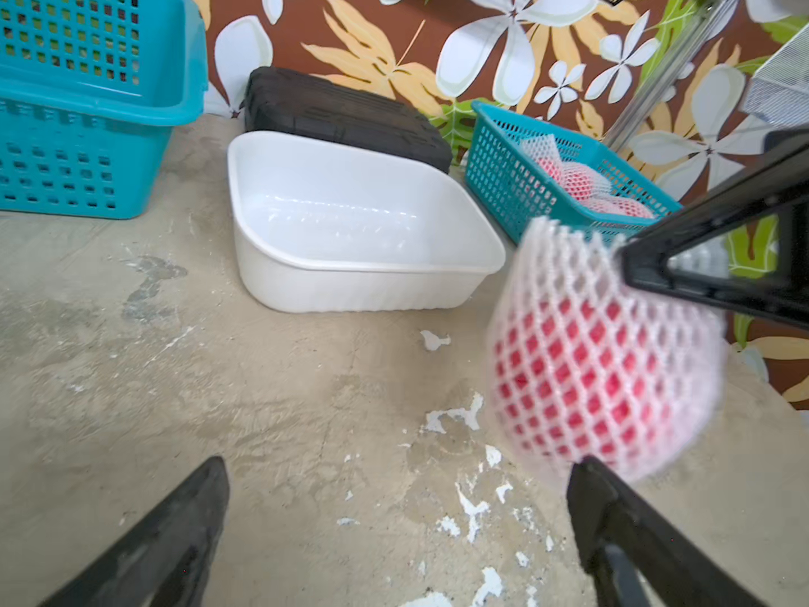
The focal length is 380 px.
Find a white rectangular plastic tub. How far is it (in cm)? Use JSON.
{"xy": [361, 231], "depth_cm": 39.9}
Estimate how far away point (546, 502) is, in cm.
27.0
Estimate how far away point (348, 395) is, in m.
0.27
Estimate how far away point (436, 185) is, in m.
0.43
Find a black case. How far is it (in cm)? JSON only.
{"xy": [294, 103], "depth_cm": 39.6}
